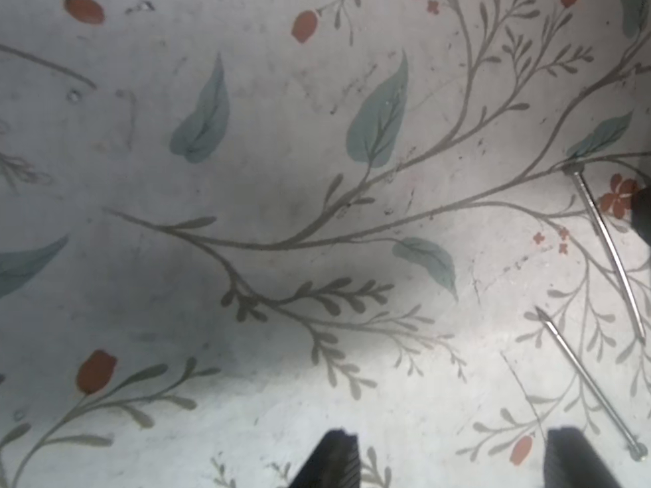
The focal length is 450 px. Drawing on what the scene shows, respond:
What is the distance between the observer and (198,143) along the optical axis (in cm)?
12.7

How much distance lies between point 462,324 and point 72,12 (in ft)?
0.423

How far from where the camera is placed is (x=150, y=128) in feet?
0.413

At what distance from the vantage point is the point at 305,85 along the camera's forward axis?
12.4cm

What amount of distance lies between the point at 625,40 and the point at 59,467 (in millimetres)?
201

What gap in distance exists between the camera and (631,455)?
15.7cm

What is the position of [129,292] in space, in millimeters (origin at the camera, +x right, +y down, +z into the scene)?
(-48, 11, 135)

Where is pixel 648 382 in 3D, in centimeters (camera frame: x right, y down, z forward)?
(12.4, 5.2, 15.2)

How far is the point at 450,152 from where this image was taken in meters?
0.130

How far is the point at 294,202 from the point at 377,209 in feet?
0.077

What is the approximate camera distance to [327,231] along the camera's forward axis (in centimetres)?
13.3

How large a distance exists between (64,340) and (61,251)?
0.85 inches

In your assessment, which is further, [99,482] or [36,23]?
[99,482]

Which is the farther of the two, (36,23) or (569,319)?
(569,319)

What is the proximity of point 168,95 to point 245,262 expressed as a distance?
1.77 inches

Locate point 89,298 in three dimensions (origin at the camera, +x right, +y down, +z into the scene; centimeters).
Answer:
(-5.6, 1.2, 13.5)

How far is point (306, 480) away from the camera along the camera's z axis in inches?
3.34

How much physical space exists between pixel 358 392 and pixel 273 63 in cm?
9.3

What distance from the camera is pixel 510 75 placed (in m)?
0.125

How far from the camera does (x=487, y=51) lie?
12.3 centimetres
